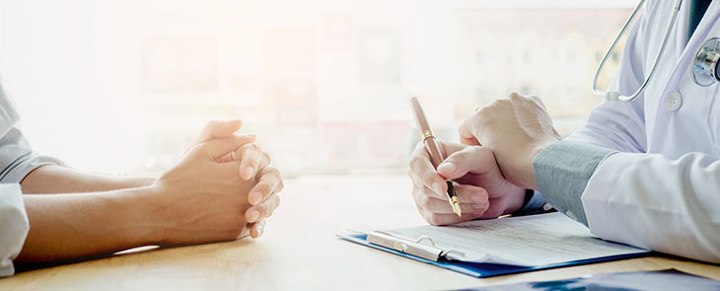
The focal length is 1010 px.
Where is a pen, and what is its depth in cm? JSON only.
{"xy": [433, 151], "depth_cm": 119.8}
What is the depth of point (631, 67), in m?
1.351
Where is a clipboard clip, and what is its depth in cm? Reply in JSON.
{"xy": [410, 246], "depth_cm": 97.8}
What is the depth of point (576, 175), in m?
1.039
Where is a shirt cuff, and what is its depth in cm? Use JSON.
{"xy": [567, 175], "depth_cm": 105.0}
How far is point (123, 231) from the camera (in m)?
1.024
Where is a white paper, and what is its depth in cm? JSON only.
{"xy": [519, 240], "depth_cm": 102.5}
